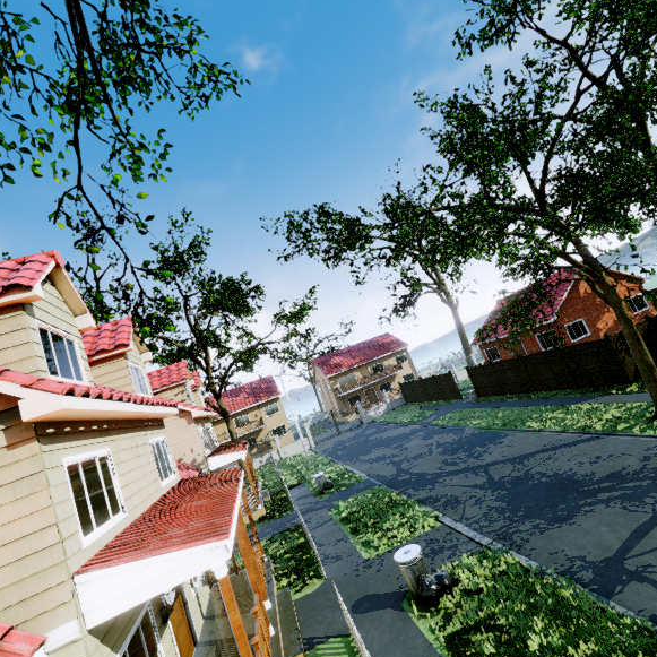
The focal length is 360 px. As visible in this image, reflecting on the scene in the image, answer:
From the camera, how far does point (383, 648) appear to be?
23.7 ft

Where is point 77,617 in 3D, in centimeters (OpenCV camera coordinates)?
(-334, 386, 503)

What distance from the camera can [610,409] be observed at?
48.7 ft

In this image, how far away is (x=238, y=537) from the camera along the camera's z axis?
8577 mm

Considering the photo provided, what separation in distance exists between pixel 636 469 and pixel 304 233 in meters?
42.2

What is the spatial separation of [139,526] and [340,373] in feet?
147

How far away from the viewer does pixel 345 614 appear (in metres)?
7.48

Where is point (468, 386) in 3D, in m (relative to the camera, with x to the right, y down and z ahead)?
(14.05, 5.75, 35.78)

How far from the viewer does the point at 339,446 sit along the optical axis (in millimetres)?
32706

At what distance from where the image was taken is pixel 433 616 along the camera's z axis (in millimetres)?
7540

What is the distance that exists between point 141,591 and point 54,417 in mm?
2863

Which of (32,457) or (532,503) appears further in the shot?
(532,503)

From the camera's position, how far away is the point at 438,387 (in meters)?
33.9

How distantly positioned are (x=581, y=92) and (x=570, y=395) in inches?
564

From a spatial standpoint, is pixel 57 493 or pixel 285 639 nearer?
pixel 57 493

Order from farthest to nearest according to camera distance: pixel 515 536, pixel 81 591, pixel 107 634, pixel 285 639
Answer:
pixel 515 536 → pixel 285 639 → pixel 107 634 → pixel 81 591

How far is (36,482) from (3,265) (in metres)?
4.14

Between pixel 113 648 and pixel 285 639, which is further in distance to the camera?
pixel 285 639

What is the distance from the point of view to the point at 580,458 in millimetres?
11974

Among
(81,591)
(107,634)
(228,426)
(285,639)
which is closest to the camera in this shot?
(81,591)

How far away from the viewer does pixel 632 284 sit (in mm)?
29330

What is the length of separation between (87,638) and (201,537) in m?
1.71

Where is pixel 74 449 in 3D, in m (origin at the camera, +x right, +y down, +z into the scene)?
(-4.29, 2.05, 6.32)
